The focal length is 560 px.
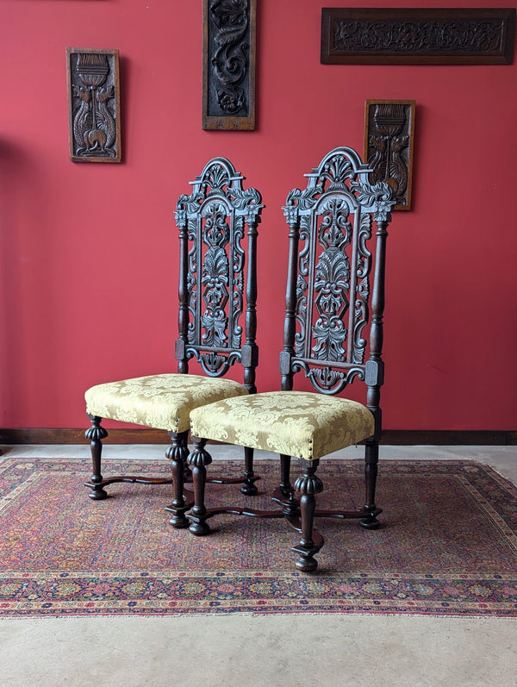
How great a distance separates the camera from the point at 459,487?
280 centimetres

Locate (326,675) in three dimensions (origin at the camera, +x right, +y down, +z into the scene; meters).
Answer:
(0.18, 0.87, 1.48)

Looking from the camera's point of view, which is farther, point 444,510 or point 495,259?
point 495,259

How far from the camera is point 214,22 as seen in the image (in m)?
3.24

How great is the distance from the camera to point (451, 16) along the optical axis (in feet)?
10.5

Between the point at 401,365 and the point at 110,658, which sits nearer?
the point at 110,658

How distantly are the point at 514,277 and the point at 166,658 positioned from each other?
2.89m

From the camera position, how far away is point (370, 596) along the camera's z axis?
6.02 ft

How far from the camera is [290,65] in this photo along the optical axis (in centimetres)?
328

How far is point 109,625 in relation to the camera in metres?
1.67

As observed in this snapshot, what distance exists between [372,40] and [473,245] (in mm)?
1322

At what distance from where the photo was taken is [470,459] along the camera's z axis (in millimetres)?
3246

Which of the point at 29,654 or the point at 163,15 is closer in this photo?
the point at 29,654

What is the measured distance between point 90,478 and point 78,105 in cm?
213

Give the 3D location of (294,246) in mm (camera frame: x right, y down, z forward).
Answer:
(160, -431, 2510)

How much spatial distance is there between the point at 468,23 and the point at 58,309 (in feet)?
9.59

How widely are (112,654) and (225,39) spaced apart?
3.10 metres

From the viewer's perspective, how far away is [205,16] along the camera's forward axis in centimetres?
323

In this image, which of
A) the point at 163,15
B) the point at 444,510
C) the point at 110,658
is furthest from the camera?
the point at 163,15

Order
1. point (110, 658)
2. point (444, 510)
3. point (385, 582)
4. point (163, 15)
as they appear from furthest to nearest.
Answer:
point (163, 15)
point (444, 510)
point (385, 582)
point (110, 658)

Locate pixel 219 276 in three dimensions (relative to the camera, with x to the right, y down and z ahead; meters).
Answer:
(-0.19, -0.32, 2.68)

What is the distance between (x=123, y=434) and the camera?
3.49 metres

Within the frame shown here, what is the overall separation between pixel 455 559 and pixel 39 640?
4.71ft
